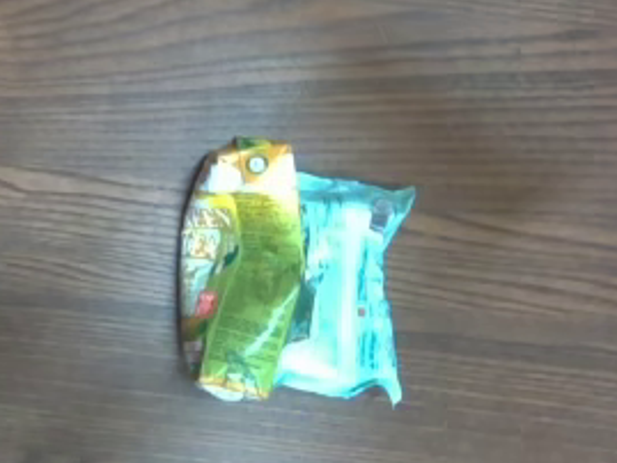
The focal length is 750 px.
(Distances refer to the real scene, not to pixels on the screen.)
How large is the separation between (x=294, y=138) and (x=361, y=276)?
3.68 inches

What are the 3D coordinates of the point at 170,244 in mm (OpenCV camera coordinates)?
(-81, 7, 429)

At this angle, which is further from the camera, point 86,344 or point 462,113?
point 462,113

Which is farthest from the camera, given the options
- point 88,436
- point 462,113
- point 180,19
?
point 462,113

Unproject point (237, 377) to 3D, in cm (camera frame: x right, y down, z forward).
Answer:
(-3.6, 7.3, 37.3)

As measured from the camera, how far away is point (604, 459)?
47.7 cm

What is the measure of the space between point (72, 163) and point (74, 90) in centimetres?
4.4

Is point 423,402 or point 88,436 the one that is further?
point 423,402

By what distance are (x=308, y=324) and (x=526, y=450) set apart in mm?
161

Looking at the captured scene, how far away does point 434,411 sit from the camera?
0.456 m

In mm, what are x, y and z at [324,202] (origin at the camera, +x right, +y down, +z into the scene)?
(7, -15, 418)

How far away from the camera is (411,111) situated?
467 mm

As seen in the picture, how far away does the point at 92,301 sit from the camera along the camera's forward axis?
1.364 ft

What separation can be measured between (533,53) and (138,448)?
13.11 inches

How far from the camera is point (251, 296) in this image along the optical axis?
15.04 inches

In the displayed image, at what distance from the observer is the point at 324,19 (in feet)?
1.509

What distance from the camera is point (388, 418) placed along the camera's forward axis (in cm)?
45.0

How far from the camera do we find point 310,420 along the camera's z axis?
17.29 inches

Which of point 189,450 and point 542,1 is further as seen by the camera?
point 542,1

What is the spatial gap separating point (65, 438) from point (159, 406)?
0.057m

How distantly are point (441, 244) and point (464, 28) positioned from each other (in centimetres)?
13.1

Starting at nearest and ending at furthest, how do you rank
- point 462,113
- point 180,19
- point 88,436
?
1. point 88,436
2. point 180,19
3. point 462,113

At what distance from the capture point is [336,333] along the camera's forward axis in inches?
16.15
